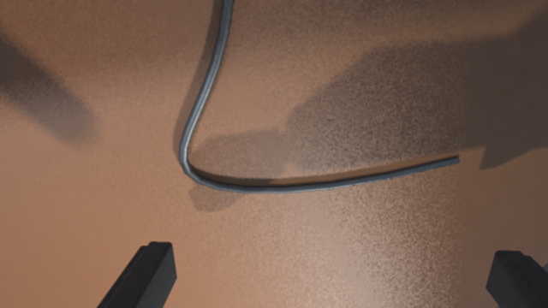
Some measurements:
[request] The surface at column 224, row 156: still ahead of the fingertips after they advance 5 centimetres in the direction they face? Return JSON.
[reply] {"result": false}
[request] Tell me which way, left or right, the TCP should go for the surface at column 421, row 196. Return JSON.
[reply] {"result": "right"}
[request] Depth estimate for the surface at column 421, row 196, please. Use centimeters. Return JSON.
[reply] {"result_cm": 16.4}
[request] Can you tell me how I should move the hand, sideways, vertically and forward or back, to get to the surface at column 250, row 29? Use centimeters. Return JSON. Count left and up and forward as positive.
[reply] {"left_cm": 2.6, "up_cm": 7.4, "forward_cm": 1.7}
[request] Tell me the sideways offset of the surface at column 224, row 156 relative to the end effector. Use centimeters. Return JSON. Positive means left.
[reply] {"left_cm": 3.9}
